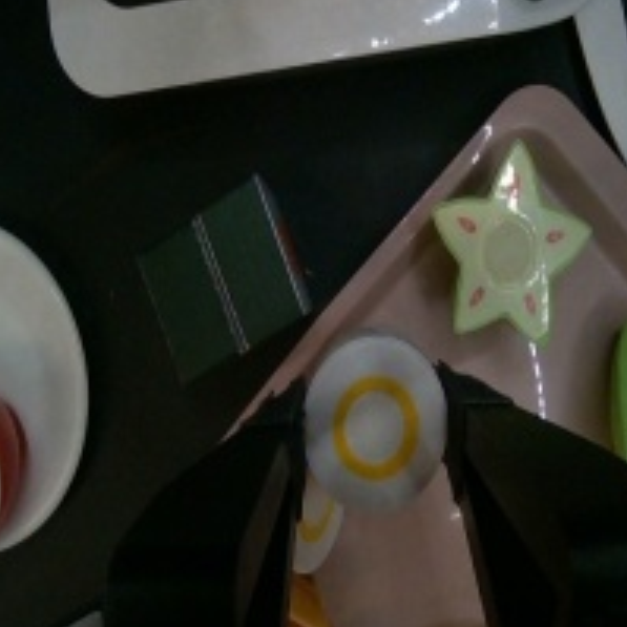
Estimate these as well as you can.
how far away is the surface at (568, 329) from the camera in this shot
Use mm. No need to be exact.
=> 224 millimetres
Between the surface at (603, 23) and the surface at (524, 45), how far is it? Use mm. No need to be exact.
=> 37 millimetres
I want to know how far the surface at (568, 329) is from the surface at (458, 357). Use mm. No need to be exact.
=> 53 millimetres
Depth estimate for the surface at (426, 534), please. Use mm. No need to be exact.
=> 232 millimetres
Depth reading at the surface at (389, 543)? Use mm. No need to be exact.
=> 233 millimetres
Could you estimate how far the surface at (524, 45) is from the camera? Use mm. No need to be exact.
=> 231 millimetres
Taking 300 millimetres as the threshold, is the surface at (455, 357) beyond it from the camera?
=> no
